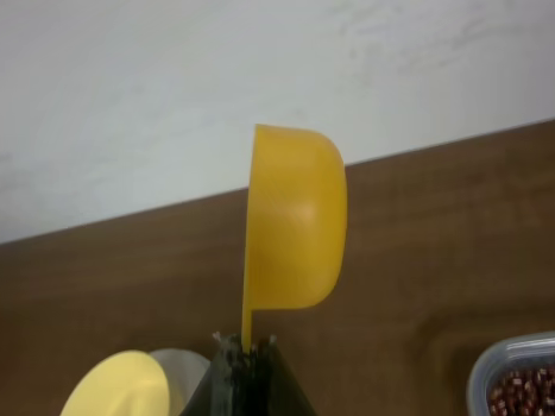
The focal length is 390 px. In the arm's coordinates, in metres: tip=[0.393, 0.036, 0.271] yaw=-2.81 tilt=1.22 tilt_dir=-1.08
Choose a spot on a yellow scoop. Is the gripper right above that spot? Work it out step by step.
Yellow scoop: pixel (296, 194)
Spot straight below the gripper: below the image
Error right in the image ≈ 0.020 m
Error up in the image ≈ 0.029 m
Image right, in the arm's axes = (cos(yaw), sin(yaw)) = (cos(-2.81), sin(-2.81)) = (-0.946, -0.326)
Image up, in the arm's axes = (-sin(yaw), cos(yaw)) = (0.326, -0.946)
Move = error right · image right + error up · image up = 0.020 · (-0.946, -0.326) + 0.029 · (0.326, -0.946) = (-0.009, -0.034) m
Target = tip + move = (0.393, 0.036) + (-0.009, -0.034) = (0.384, 0.002) m
Length of the move = √((-0.009)² + (-0.034)²) = 0.035 m
Lined up (within 0.02 m)? 0.035 ≥ 0.02, so no
